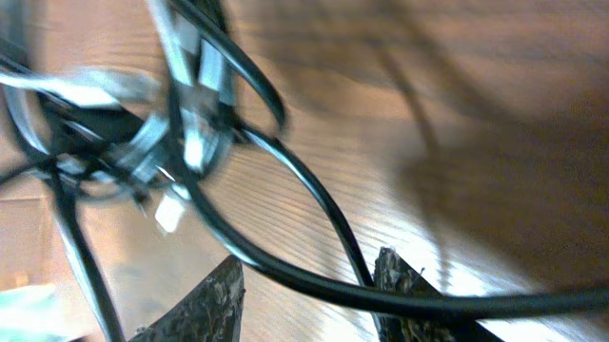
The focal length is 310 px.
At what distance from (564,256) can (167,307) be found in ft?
0.949

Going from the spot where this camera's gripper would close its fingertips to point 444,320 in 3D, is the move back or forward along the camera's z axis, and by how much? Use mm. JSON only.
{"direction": "back", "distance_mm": 38}

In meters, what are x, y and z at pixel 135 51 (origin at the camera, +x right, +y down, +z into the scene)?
(-0.183, -0.130, 0.338)

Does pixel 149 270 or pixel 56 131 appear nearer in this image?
pixel 56 131

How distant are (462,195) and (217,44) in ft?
0.320

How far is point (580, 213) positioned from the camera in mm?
88

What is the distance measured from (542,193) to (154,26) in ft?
1.112

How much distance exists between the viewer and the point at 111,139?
0.121 meters

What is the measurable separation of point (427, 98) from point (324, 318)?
0.113 meters

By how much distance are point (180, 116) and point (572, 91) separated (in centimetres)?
11.9

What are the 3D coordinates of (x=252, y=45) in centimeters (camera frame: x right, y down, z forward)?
(-3.1, -7.9, 19.4)

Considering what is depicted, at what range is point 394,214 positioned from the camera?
128mm

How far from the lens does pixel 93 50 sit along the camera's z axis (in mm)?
464

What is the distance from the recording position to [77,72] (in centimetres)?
54.0

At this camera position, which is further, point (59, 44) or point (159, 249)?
point (59, 44)

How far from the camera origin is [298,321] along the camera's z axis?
0.539 feet

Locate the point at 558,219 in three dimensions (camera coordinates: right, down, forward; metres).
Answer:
(0.077, 0.015, 0.091)

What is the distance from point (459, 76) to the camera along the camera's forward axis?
0.111 metres

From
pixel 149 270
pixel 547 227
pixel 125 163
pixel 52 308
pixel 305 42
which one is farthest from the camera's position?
pixel 52 308

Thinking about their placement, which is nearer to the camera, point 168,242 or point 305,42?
point 305,42

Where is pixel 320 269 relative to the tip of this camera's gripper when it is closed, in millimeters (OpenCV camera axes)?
(9, 15, 60)

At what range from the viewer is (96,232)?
17.44 inches

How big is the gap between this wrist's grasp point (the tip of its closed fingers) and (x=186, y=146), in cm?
5.7

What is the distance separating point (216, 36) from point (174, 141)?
0.036 m

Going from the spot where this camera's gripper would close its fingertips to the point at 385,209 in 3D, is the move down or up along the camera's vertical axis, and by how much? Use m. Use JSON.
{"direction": "up", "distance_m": 0.018}

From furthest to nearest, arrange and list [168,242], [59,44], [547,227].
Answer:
[59,44] → [168,242] → [547,227]

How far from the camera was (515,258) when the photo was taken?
98 mm
